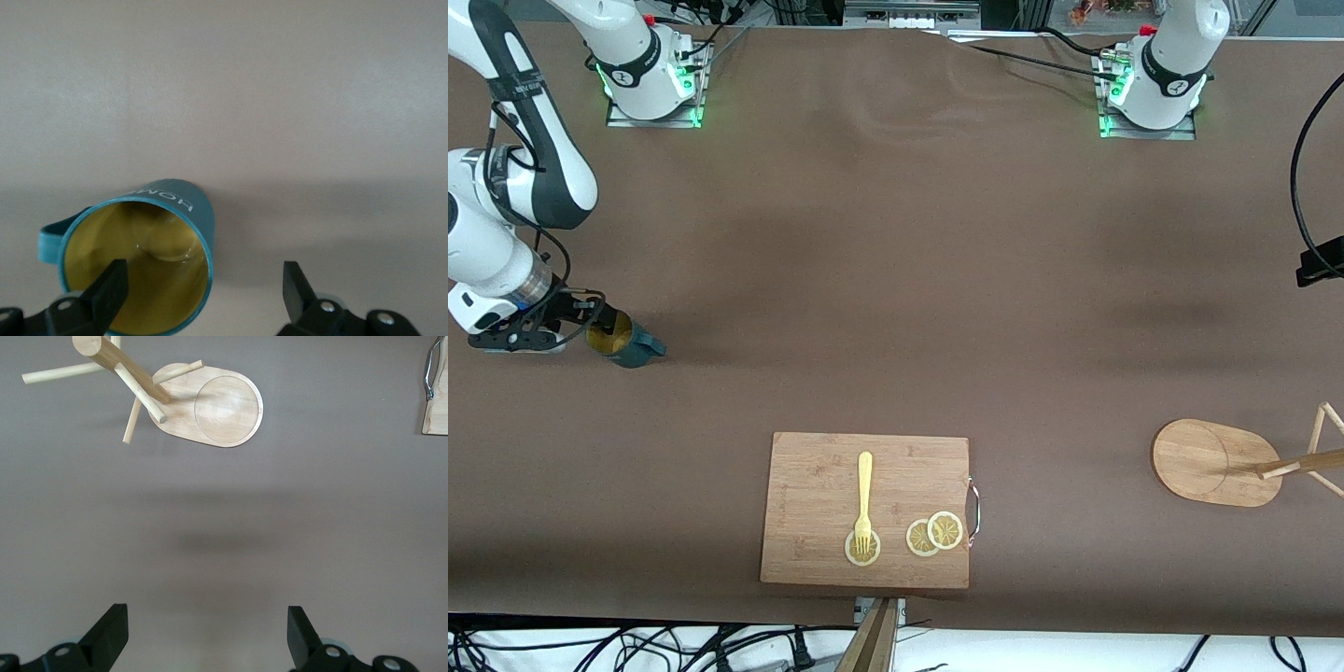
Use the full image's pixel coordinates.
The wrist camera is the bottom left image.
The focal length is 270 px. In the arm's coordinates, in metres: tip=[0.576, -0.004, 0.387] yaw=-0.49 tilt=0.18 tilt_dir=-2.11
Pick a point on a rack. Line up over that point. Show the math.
Rack: pixel (225, 402)
Spot straight below the gripper: (222, 487)
Error right in the picture ≈ 0.008 m
Error up in the picture ≈ 0.159 m
Picture right, in the arm's axes = (cos(yaw), sin(yaw)) = (cos(-0.49), sin(-0.49)) = (0.882, -0.471)
Picture up, in the arm's axes = (-sin(yaw), cos(yaw)) = (0.471, 0.882)
Move = error right × picture right + error up × picture up = 0.008 × (0.882, -0.471) + 0.159 × (0.471, 0.882) = (0.082, 0.136) m
Goal = tip + move = (0.576, -0.004) + (0.082, 0.136) = (0.658, 0.132) m
Distance to move = √(0.082² + 0.136²) = 0.159 m
Lined up to begin with (within 0.02 m)? 0.159 ≥ 0.02, so no
